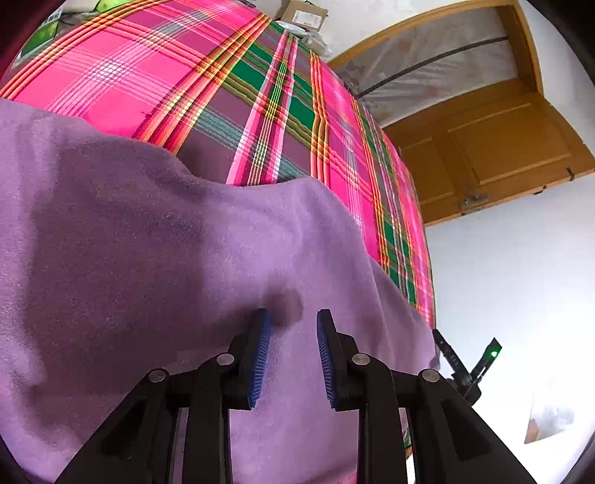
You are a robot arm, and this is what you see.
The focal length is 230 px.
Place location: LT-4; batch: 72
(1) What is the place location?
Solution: The place location is LT-4.
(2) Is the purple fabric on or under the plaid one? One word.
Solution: On
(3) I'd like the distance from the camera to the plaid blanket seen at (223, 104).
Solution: 0.146 metres
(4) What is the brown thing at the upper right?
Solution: It is a wooden door with an arched top section.
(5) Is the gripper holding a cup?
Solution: No, the gripper is not holding a cup.
